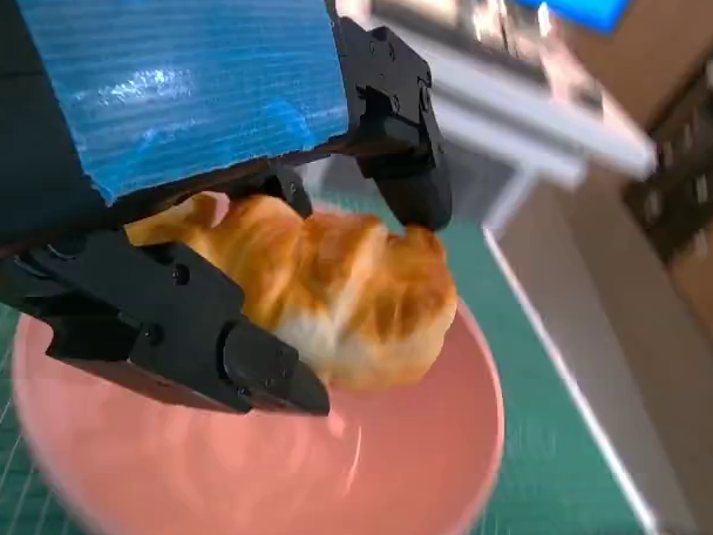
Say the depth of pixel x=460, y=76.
0.911 m.
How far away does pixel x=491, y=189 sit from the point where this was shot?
1.401 m.
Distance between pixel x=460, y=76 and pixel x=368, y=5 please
0.222 m.
